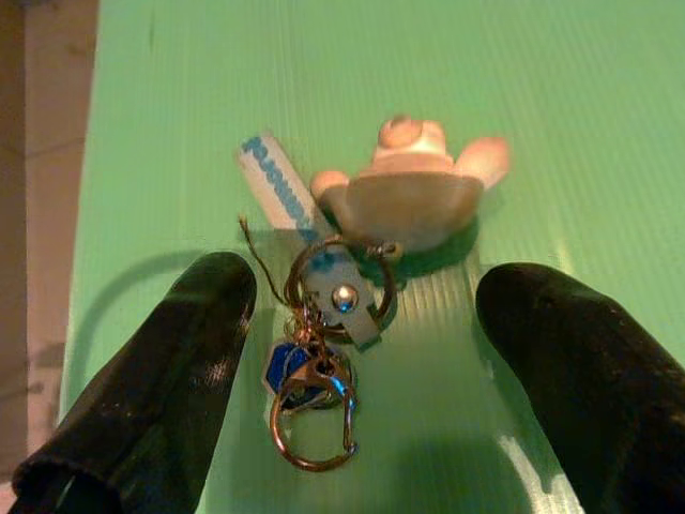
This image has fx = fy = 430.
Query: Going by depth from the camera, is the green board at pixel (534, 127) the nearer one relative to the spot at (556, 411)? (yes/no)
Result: no
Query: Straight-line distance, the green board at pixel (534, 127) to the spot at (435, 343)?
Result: Around 7.1cm.
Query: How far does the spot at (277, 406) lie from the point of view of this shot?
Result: Looks like 10.6cm.
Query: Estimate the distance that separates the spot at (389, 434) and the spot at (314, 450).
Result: About 1.9cm apart.
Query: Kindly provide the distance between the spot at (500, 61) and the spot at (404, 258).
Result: About 7.3cm, straight-line.
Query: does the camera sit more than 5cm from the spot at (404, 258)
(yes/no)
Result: yes
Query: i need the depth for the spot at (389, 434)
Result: Around 10.7cm.
